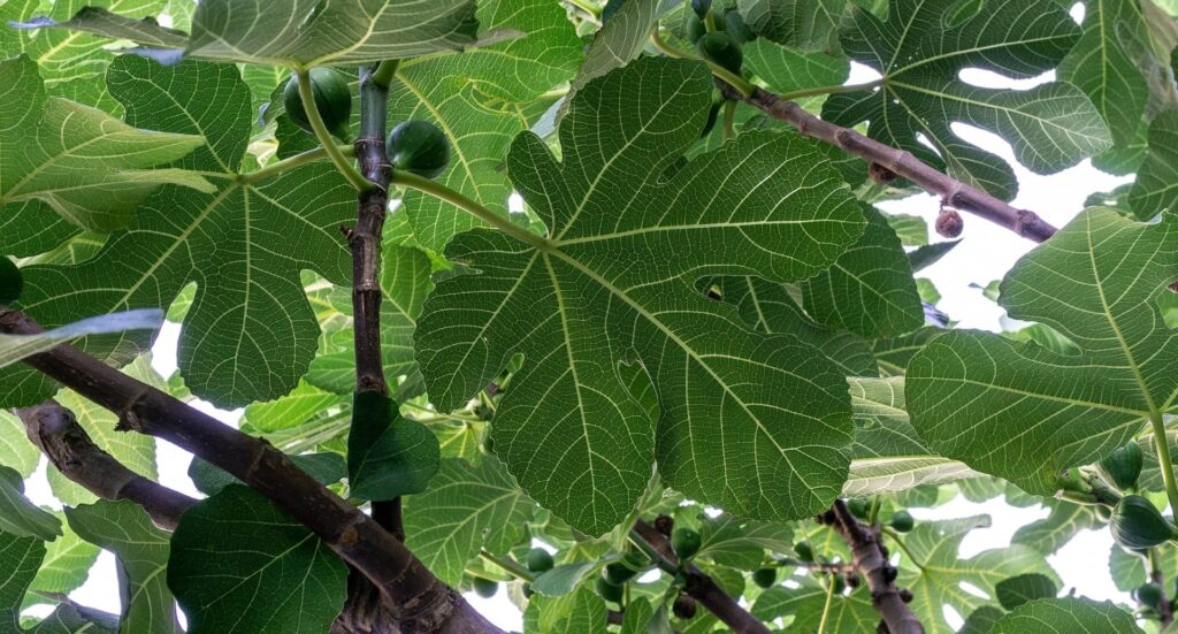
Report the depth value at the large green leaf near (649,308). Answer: 0.709 m
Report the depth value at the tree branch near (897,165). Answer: 0.797 m
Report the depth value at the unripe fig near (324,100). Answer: 0.702 m
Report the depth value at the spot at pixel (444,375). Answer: 0.722 m
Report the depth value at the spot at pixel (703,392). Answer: 0.706 m
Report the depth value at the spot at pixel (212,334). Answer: 0.740 m
